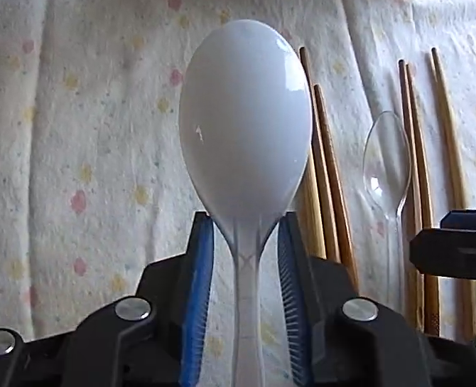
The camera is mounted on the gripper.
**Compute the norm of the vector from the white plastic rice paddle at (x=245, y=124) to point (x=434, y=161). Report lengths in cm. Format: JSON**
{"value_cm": 15.9}

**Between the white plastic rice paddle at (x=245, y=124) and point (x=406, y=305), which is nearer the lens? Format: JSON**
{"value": "white plastic rice paddle at (x=245, y=124)"}

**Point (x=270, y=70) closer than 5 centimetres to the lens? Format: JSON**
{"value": false}

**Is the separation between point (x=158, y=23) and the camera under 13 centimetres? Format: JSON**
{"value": false}

